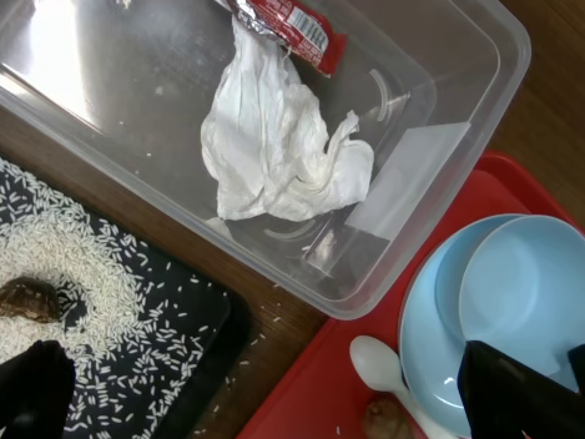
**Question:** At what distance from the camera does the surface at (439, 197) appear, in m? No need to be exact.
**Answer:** Relative to the camera, the surface at (439, 197) sits at a depth of 0.22 m.

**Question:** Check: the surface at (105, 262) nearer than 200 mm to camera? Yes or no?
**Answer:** no

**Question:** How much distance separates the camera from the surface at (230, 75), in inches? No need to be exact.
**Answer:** The distance from the camera to the surface at (230, 75) is 11 in.

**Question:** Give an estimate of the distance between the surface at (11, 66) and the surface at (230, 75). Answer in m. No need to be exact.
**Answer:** The surface at (11, 66) and the surface at (230, 75) sit about 0.14 m from each other.

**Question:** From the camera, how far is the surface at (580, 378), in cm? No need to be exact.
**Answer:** The camera sees the surface at (580, 378) at a depth of 30 cm.

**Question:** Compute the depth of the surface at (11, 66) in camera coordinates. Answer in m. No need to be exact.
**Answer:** The z-distance from the camera to the surface at (11, 66) is 0.25 m.

